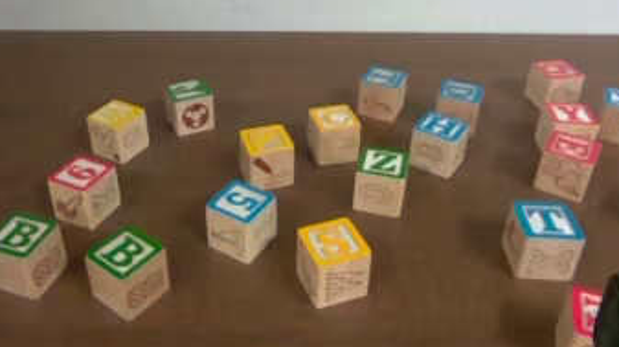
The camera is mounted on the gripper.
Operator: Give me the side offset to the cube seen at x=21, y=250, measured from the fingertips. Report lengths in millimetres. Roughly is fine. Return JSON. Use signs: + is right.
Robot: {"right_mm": -124}
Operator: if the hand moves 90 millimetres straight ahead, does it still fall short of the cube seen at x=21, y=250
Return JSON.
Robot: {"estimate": true}
